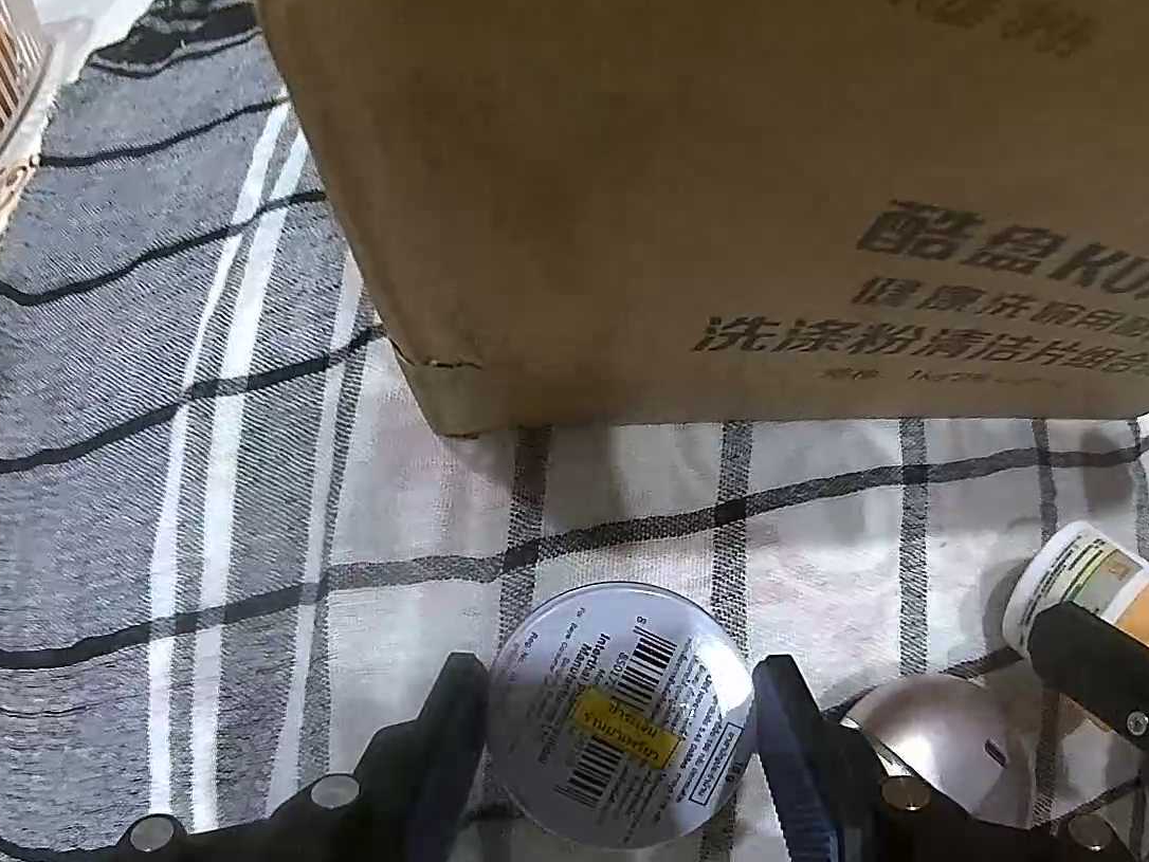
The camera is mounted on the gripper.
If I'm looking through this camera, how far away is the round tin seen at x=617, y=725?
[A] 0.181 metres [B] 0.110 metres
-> B
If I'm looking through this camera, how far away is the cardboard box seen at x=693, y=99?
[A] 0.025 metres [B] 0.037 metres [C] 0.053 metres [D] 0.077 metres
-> C
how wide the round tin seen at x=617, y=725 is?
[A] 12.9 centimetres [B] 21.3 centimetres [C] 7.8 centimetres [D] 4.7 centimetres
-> D
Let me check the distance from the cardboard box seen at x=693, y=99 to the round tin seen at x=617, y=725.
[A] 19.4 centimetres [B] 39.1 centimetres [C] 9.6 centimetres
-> C
